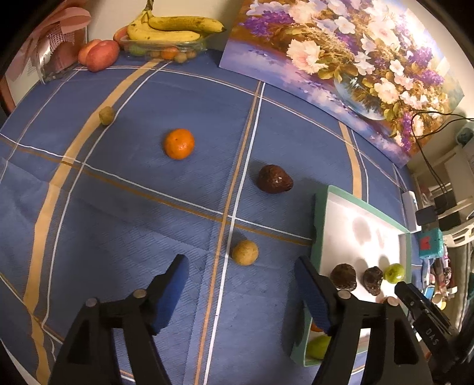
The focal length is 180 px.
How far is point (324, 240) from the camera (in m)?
0.221
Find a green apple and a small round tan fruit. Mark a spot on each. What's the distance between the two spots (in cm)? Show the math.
Green apple: at (316, 348), depth ≈ 14.9 cm
Small round tan fruit: at (246, 251), depth ≈ 16.9 cm
Difference across the image ≈ 14.6 cm
Depth difference = 16.9 - 14.9 = 2.0 cm
Straight-line distance = √(difference across the image² + depth difference²) = √(14.6² + 2.0²) = 14.7 cm
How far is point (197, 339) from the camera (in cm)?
14.3
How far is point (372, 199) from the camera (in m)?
0.284
